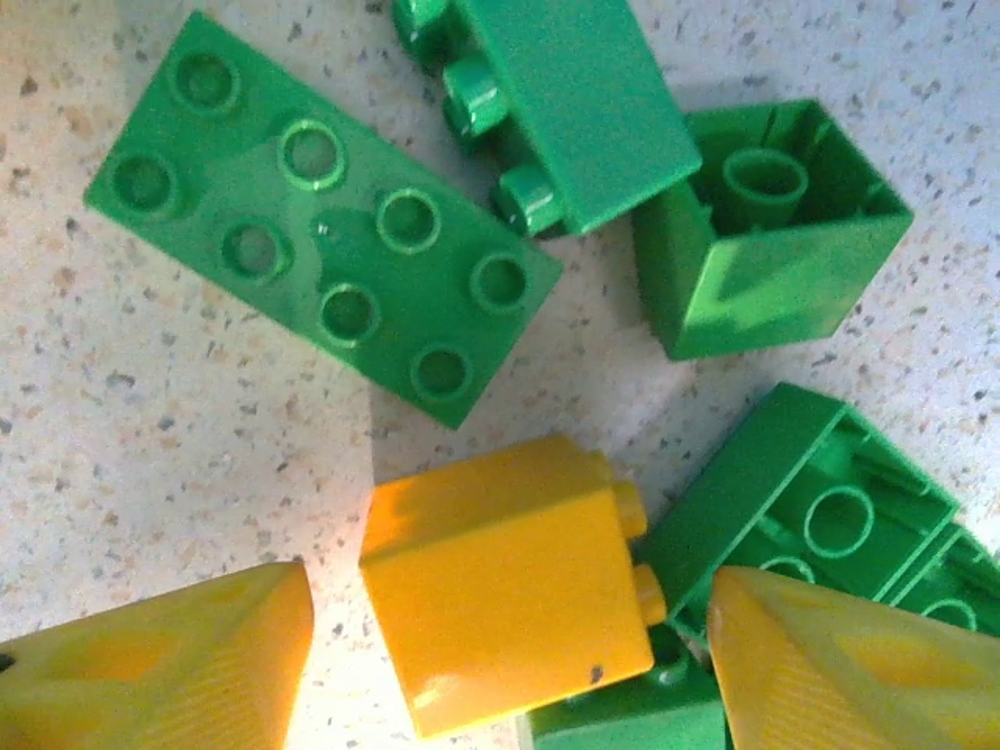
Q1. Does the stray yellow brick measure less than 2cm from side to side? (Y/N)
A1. N

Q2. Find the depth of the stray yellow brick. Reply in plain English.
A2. It's about 8.9cm away.

